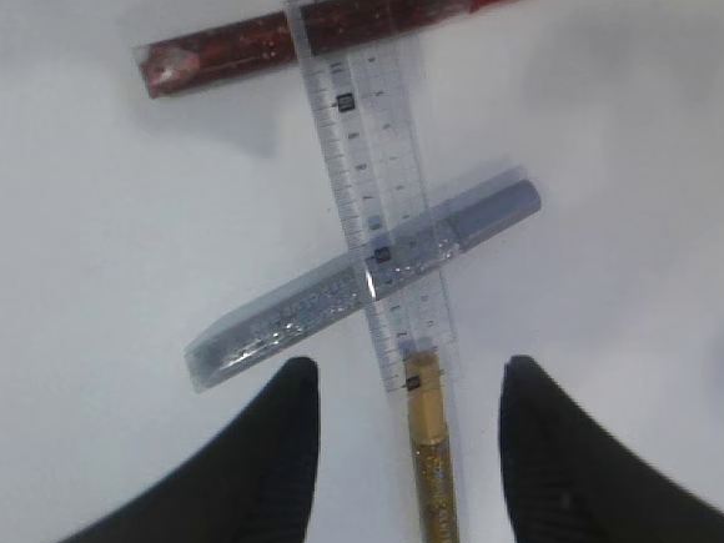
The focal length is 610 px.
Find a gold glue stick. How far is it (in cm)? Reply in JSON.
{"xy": [431, 459], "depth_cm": 23.2}
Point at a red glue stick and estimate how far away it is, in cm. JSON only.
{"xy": [350, 28], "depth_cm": 18.0}
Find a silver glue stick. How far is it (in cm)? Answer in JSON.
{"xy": [362, 283], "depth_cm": 20.6}
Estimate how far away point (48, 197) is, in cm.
17.8
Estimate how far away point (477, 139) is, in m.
0.212
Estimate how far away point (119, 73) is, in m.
0.175
